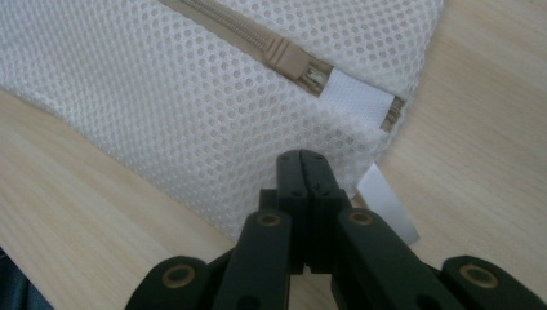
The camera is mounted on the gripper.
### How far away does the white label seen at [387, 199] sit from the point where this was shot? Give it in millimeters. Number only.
99

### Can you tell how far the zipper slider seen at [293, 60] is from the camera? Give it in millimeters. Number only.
111

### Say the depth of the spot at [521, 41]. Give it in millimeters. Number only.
112

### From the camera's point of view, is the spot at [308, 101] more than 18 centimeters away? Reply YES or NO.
NO.

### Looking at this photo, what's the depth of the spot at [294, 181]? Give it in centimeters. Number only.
8.0

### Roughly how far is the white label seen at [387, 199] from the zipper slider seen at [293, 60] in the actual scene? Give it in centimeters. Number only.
6.4

